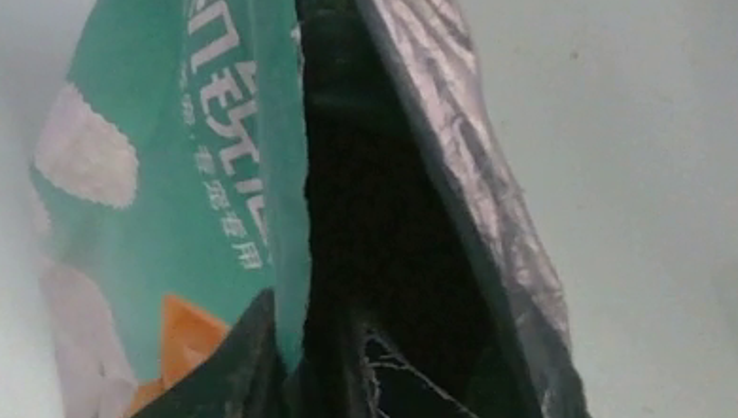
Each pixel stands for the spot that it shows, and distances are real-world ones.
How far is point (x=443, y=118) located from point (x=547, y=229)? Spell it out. three hundred seventy-three millimetres
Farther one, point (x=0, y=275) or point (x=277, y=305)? point (x=0, y=275)
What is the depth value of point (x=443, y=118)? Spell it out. one hundred nineteen millimetres
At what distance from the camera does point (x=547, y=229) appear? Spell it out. four hundred seventy-nine millimetres
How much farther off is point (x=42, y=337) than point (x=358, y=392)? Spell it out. three hundred fifty-three millimetres
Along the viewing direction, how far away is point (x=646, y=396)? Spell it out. four hundred eighty-eight millimetres
